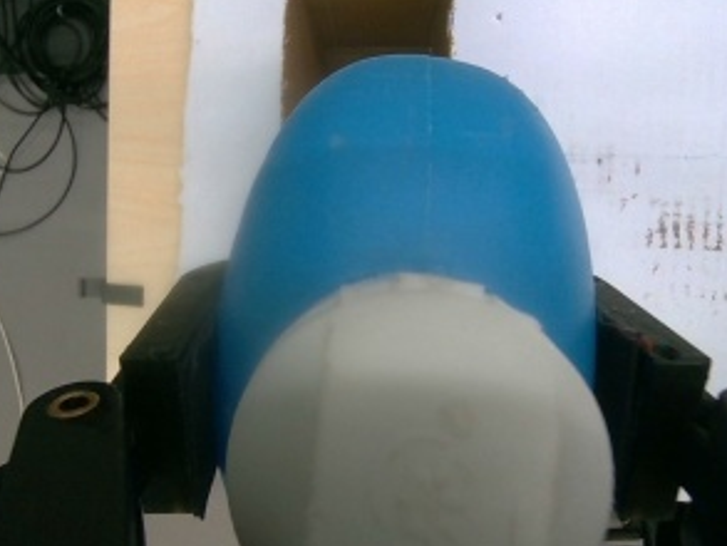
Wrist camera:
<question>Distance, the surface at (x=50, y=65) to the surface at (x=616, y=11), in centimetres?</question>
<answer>114.2</answer>
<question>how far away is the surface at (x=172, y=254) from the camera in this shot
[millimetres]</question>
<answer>520</answer>
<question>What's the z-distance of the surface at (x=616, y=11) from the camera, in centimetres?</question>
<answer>45.7</answer>
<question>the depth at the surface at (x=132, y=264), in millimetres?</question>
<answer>525</answer>
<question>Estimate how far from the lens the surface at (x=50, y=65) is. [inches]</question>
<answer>44.3</answer>
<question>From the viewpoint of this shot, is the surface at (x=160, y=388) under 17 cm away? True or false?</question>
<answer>True</answer>
